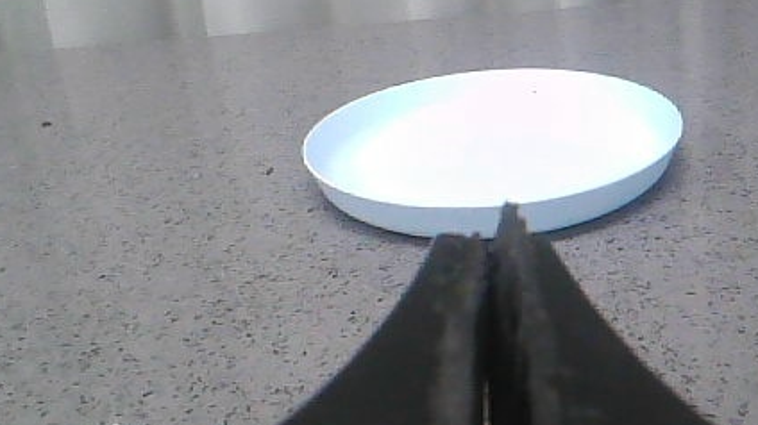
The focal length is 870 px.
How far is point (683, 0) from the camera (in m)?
0.76
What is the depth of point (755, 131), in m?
0.46
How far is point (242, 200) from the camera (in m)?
0.42
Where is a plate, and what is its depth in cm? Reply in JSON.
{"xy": [494, 143], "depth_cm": 46.7}
